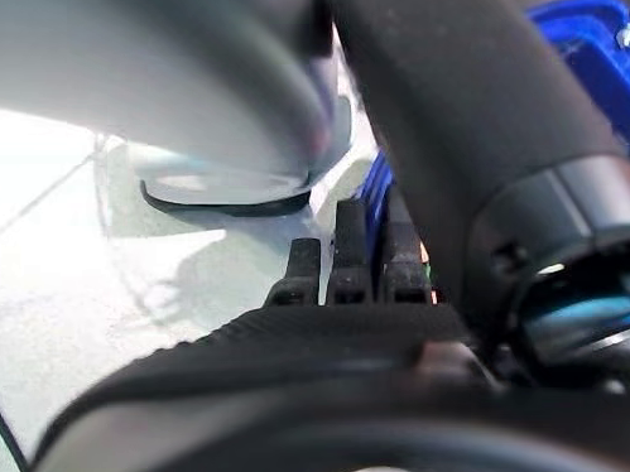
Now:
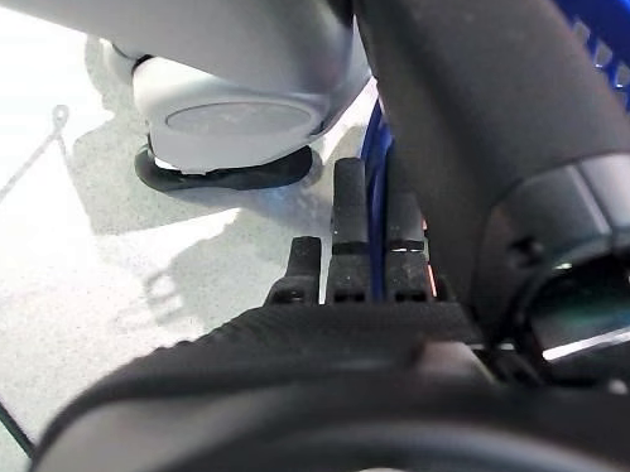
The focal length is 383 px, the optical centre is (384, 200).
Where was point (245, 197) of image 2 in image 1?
[244, 221]
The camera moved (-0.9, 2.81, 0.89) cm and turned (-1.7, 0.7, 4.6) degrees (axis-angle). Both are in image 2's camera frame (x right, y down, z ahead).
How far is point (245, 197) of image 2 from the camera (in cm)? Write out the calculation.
Match in image 1: (244, 221)
Lens distortion: small
With the camera's turn undone = (244, 221) rotated by (1.7, -0.7, -4.6) degrees = (241, 221)
Disparity in y = 221 - 197 = 24 px
Pixels from centre = 221 - 200 = 21 px
Depth = (focal length × move down - pixels from centre × move ahead) / disparity = (383 × 2.81 - 21 × 0.89) / 24 = (1076.23 - 18.69) / 24 = 1057.54 / 24 = 44.1 cm
